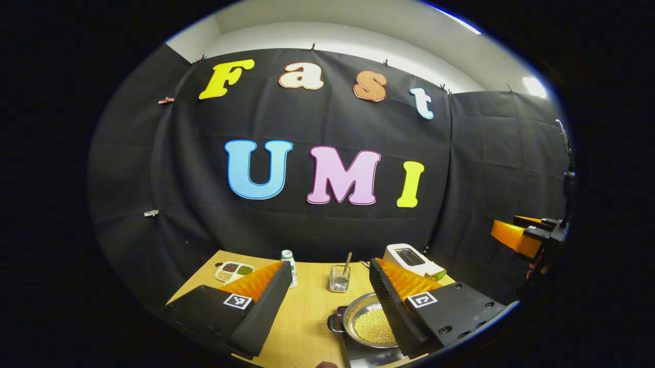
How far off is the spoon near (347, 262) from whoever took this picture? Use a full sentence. Along the camera's viewing axis, the spoon near (347, 262) is 55.8 centimeters out.
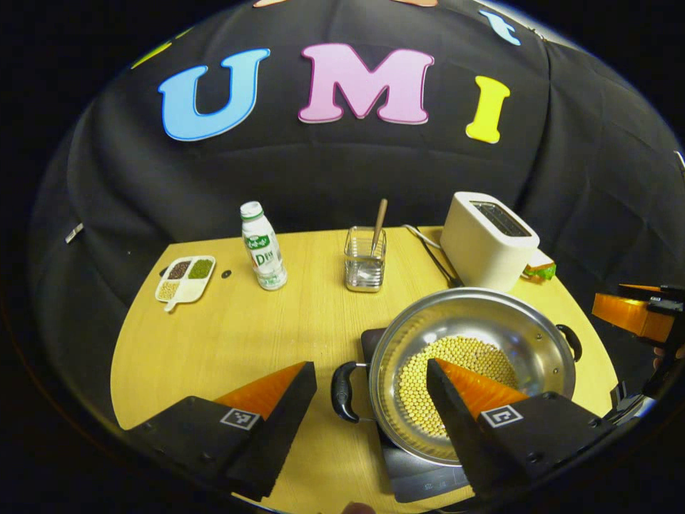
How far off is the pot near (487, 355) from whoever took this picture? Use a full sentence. Along the camera's viewing axis, the pot near (487, 355) is 25.0 centimeters out.
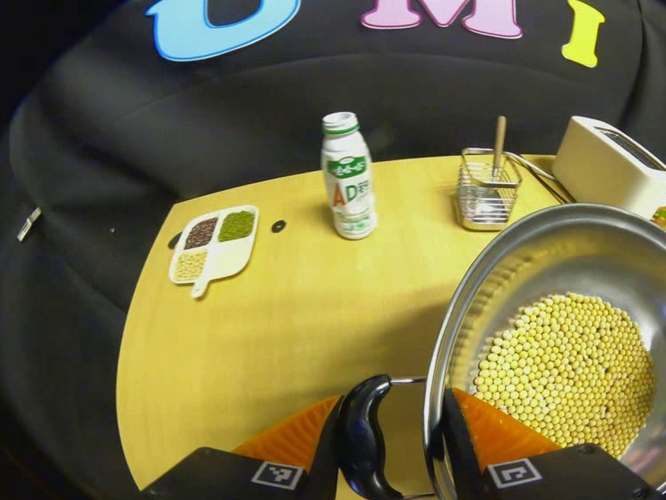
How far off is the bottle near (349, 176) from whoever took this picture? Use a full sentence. Along the camera's viewing axis, the bottle near (349, 176) is 33.6 centimeters out.
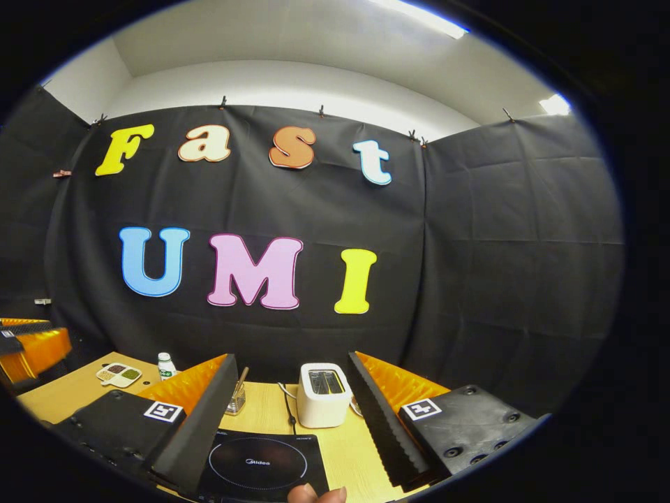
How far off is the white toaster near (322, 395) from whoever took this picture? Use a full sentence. Along the camera's viewing axis, the white toaster near (322, 395) is 46.1 centimeters out.
